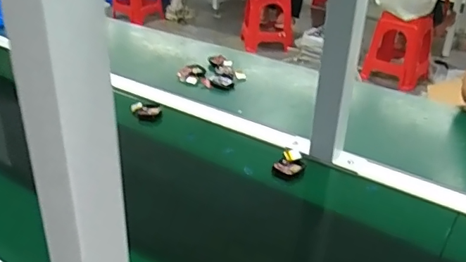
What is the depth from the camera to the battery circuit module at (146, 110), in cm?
83.4
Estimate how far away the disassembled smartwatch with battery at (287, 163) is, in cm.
69.5
